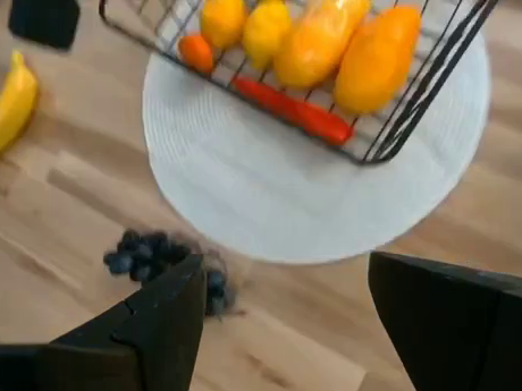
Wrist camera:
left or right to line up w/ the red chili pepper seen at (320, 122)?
right
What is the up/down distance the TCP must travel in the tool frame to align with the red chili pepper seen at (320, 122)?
up by 0.4 cm
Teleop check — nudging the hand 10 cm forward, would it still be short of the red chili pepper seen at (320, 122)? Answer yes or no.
yes
